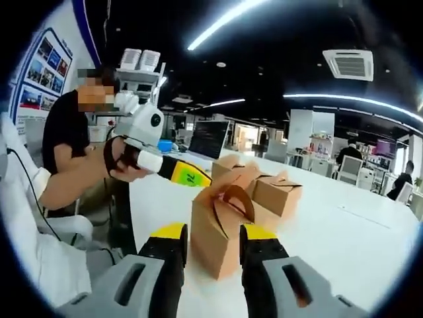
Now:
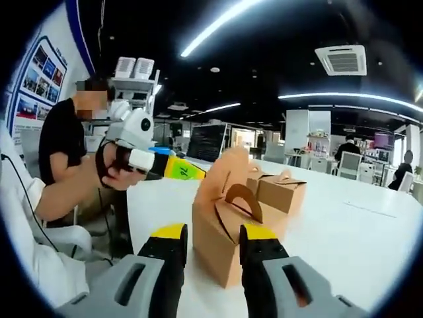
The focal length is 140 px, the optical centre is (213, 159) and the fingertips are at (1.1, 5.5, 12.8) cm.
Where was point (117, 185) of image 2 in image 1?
[124, 177]
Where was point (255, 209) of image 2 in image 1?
[249, 210]
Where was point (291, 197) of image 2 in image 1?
[286, 200]
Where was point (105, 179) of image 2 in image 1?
[113, 172]
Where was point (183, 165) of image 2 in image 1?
[190, 172]
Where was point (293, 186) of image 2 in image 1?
[288, 188]
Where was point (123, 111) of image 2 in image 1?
[132, 106]
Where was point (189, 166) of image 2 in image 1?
[195, 172]
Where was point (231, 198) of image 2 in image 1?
[228, 198]
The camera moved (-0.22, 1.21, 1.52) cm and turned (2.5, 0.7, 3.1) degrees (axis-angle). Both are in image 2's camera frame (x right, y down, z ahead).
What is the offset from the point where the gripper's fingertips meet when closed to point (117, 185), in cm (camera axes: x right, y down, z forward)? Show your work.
In image 1: (124, 177)
Lens distortion: too large to triangulate
Estimated depth ≈ 19.3 cm
Right of the camera ≈ -16.3 cm
Down from the camera ≈ 4.3 cm
From the fingertips = (right, down, depth) − fingertips = (-16.3, 4.3, 19.3) − (1.1, 5.5, 12.8) = (-17.4, -1.2, 6.5) cm
Between the fingers? no
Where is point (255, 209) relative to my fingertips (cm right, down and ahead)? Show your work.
In image 1: (249, 210)
Lens distortion: small
Corrected for the turn = (249, 210) rotated by (-2.5, -0.7, -3.1) degrees = (251, 215)
Disparity in y = 215 − 209 = 6 px, too small to triangulate
Estimated depth ≈ 14.3 cm
Right of the camera ≈ 4.7 cm
Down from the camera ≈ 5.6 cm
From the fingertips = (right, down, depth) − fingertips = (4.7, 5.6, 14.3) − (1.1, 5.5, 12.8) = (3.6, 0.1, 1.5) cm
Between the fingers? no
